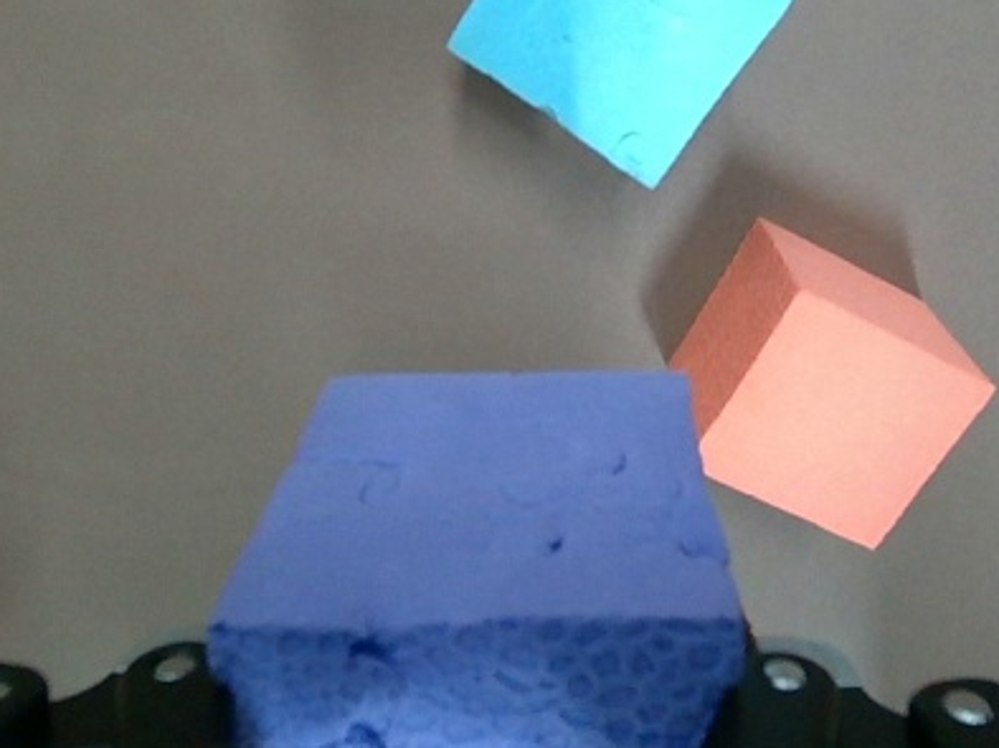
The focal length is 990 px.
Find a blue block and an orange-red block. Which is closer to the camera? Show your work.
Blue block: at (619, 13), depth ≈ 22.9 cm
Orange-red block: at (832, 389), depth ≈ 26.0 cm
Compare the depths: 22.9 < 26.0
Answer: blue block
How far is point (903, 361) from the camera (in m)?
0.257
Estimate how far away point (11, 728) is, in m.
0.102
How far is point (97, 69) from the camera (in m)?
0.294
